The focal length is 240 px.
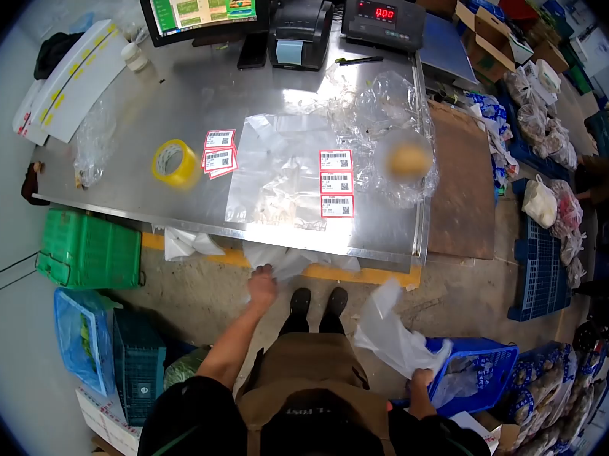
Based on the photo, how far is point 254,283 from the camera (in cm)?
57.1

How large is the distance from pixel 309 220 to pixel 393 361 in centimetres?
60.1

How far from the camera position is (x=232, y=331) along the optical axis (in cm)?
41.7

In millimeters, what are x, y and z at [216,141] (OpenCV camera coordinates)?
(-206, -203, 497)

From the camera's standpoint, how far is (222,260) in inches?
50.38

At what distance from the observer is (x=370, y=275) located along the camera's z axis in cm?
126.5

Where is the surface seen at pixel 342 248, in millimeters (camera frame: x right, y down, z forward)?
(77, 41, 474)

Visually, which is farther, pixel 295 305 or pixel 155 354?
pixel 295 305

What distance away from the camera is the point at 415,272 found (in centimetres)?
127.6

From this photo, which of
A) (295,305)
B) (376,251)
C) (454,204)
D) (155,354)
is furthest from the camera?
(295,305)

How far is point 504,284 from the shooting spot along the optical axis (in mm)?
1254

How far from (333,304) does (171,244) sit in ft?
2.834

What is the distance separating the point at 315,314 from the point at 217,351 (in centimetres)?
90.5

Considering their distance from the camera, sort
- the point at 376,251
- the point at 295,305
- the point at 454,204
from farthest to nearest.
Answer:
the point at 295,305
the point at 454,204
the point at 376,251

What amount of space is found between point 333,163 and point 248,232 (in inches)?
9.16

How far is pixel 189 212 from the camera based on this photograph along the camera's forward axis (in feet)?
1.598

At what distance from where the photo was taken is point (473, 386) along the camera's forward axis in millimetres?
960

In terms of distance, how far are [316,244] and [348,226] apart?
77 millimetres

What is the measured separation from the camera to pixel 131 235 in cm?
117.5

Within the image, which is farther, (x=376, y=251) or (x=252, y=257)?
(x=252, y=257)

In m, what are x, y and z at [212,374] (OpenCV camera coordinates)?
(-0.172, 0.271, 0.349)

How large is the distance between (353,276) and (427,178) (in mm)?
882
